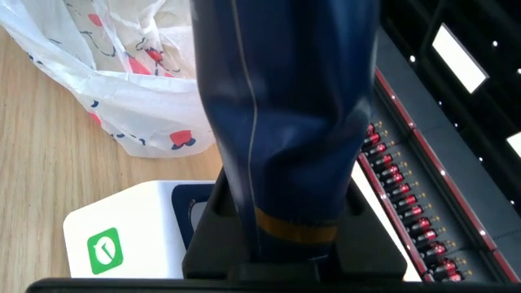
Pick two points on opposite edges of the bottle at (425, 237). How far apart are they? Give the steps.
Real size ≈ 25.7 cm
Endpoints: (415, 244), (442, 227)
Size in pixels = √((442 - 415)² + (244 - 227)²) = 32 px
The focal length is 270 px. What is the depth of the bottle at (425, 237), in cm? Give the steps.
Depth = focal length · real size / size in pixels = 270 · 25.7 / 32 = 216.8 cm
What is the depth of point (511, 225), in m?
2.047
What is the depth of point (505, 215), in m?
2.061
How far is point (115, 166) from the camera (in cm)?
19.1
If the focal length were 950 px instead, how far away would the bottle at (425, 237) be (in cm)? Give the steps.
Depth = focal length · real size / size in pixels = 950 · 25.7 / 32 = 763.0 cm
